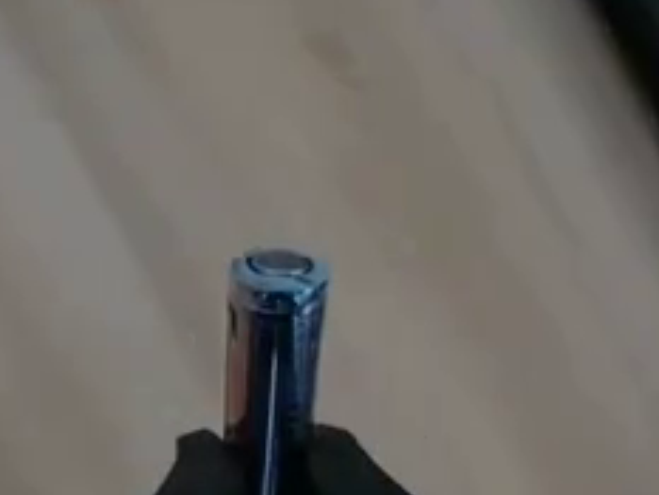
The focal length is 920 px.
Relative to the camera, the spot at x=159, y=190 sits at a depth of 21 cm.
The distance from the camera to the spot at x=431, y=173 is 23 cm.
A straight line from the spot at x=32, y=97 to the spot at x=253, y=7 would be 6 cm long.
